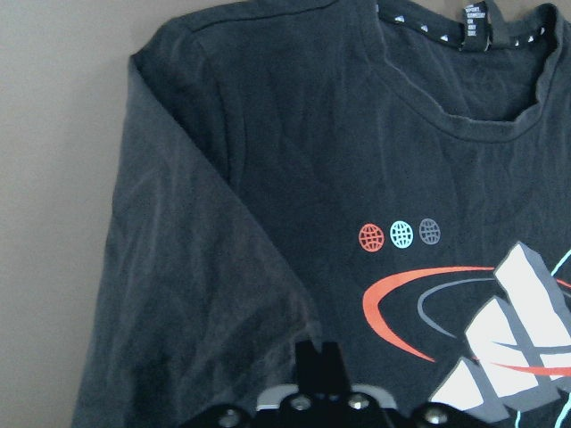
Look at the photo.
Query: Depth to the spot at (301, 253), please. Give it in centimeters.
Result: 26.6 centimeters.
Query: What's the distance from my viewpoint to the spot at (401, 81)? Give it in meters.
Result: 0.317 meters.
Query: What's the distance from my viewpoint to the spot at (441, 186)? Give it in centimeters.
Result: 30.9 centimeters.
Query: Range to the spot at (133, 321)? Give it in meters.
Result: 0.200 meters.
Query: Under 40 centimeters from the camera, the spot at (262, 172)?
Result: Yep.
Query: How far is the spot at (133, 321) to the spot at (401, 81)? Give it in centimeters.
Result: 25.2 centimeters.
